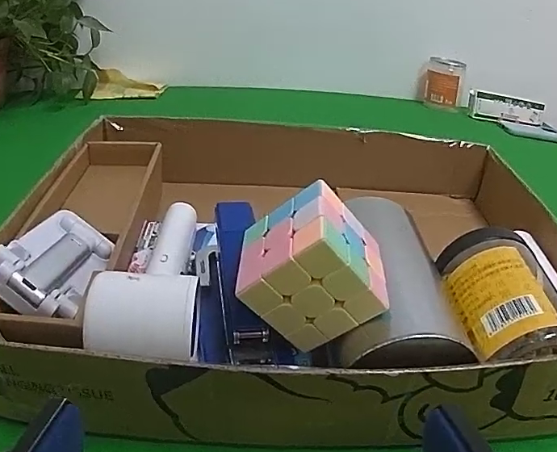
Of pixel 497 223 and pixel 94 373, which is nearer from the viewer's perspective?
pixel 94 373

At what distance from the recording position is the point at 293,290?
0.863 ft

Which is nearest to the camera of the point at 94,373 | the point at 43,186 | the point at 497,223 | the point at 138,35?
the point at 94,373

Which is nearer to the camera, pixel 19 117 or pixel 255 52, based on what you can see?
pixel 19 117

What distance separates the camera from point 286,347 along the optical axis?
0.285 meters

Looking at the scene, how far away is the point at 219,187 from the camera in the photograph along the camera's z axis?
1.849ft

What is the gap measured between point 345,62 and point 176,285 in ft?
2.981

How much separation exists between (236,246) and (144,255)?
8.2 centimetres

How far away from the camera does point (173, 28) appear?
1.007 metres

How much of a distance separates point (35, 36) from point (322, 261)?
0.833 meters

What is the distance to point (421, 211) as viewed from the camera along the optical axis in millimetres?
547

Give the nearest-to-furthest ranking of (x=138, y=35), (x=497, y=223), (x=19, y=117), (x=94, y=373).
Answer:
(x=94, y=373), (x=497, y=223), (x=19, y=117), (x=138, y=35)

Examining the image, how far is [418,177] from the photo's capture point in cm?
58.0

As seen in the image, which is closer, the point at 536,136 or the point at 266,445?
the point at 266,445

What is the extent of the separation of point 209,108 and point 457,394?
2.483 ft

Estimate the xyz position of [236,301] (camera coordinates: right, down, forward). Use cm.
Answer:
(-2.5, 4.5, 29.5)

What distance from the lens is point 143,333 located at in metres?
0.251

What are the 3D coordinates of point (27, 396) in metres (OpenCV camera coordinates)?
(-0.143, 0.096, 0.246)

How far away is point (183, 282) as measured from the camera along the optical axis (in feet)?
0.886

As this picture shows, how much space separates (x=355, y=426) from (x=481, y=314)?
0.109 m

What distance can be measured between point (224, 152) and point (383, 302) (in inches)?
13.24

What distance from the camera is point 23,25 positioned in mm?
766

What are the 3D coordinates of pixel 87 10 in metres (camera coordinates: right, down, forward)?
(-0.413, -0.485, 0.972)
